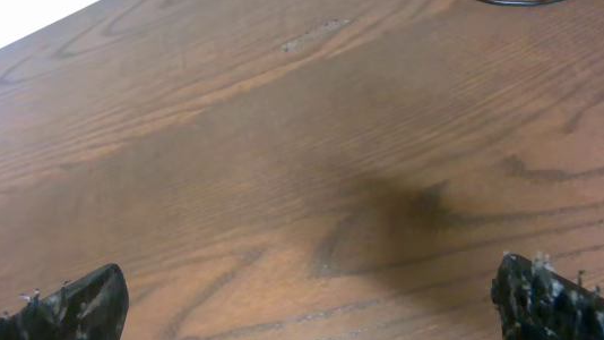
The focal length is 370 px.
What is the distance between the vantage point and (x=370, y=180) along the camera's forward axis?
318 mm

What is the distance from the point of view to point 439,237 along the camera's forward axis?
280 millimetres

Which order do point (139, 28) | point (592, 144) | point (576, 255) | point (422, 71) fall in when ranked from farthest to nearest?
point (139, 28) > point (422, 71) > point (592, 144) > point (576, 255)

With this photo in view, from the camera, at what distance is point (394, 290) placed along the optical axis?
0.892 ft

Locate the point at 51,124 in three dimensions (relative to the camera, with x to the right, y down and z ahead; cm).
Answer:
(-34.1, -6.2, 49.4)

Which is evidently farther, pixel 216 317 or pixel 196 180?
pixel 196 180

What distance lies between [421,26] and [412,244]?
232mm

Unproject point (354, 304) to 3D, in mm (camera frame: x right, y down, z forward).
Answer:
(39, 100, 276)

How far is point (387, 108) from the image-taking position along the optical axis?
347 mm

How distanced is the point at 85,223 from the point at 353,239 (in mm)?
289

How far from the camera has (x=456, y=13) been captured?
1.232ft

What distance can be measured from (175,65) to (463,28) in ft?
1.13

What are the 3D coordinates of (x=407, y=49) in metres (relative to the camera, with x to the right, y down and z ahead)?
(0.108, -0.123, 0.372)

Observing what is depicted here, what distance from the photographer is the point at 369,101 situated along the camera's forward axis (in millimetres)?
356

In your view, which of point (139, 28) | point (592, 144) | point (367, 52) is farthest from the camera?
point (139, 28)

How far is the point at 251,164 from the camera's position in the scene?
0.36 m

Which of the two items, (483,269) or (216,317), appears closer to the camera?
(483,269)

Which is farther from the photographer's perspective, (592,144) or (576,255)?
(592,144)

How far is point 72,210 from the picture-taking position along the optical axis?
0.41 metres

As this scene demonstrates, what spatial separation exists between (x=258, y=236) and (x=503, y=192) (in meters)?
0.20

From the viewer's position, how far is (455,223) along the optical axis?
0.28 m

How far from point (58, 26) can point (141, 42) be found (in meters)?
0.22

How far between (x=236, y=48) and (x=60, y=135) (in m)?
0.26
